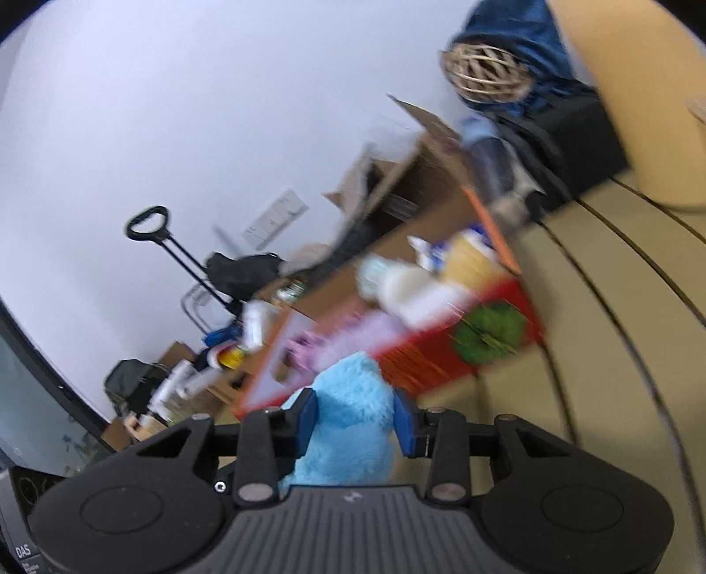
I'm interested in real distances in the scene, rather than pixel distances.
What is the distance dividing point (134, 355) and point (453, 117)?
1.957 m

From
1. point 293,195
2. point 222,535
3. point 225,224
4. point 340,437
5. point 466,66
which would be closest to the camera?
point 222,535

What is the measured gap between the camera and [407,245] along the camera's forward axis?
1.418ft

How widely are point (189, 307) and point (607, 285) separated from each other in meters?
1.460

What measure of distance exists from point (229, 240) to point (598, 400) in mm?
1174

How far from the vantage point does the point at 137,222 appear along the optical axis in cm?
80.3

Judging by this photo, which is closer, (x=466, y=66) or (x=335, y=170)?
(x=466, y=66)

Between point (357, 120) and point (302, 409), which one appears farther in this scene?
point (357, 120)

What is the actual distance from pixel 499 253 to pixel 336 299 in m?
0.305

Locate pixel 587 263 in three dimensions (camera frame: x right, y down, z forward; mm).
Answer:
(209, -49, 238)

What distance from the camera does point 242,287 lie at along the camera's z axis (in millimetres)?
910

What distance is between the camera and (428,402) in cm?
26.9

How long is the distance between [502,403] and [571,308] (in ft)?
0.319

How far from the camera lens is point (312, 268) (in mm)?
604

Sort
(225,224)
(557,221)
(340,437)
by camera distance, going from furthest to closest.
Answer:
(225,224), (557,221), (340,437)

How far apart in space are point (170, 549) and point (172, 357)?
5.668 ft

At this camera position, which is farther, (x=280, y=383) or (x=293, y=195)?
(x=293, y=195)

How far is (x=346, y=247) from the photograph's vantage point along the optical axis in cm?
49.7

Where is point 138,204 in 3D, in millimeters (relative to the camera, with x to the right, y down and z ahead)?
(-872, -462, 1063)

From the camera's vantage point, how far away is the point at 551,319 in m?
0.232

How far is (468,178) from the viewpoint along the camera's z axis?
19.31 inches

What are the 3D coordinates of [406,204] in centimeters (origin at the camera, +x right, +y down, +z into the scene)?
(9.1, -20.2, 55.2)

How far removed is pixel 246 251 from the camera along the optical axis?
1127 mm
